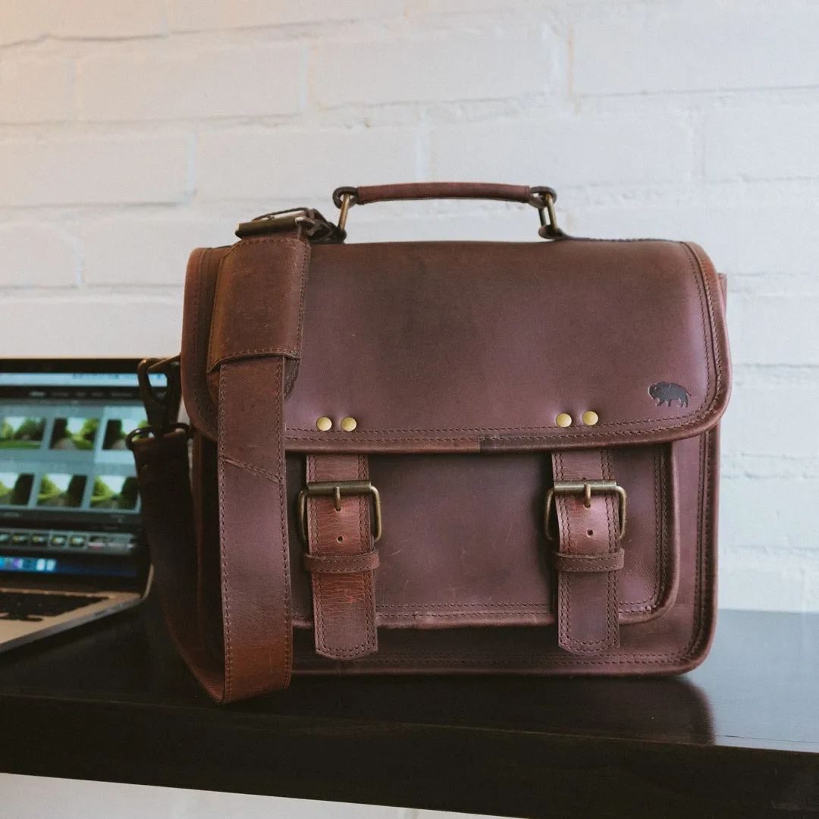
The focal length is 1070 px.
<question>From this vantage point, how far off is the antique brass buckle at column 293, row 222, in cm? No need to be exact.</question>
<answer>71 centimetres.</answer>
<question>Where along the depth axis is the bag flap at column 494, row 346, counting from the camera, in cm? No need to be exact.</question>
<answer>67 centimetres.</answer>
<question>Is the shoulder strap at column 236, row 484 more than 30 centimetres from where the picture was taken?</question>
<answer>Yes.</answer>
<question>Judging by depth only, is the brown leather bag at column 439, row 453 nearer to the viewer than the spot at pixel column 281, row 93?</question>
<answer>Yes.</answer>
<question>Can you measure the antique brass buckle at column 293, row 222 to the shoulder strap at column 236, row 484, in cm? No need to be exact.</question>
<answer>19 centimetres.</answer>
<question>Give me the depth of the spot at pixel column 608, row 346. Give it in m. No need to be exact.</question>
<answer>0.67 metres.</answer>
